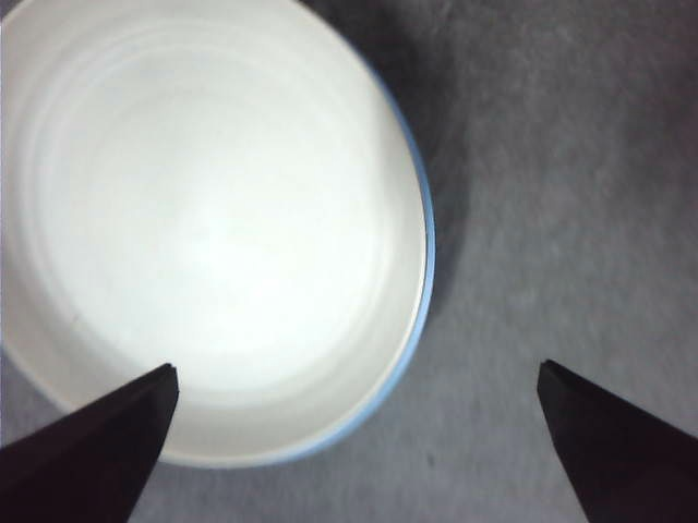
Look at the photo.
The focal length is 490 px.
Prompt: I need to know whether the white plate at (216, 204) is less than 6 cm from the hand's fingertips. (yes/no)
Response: No

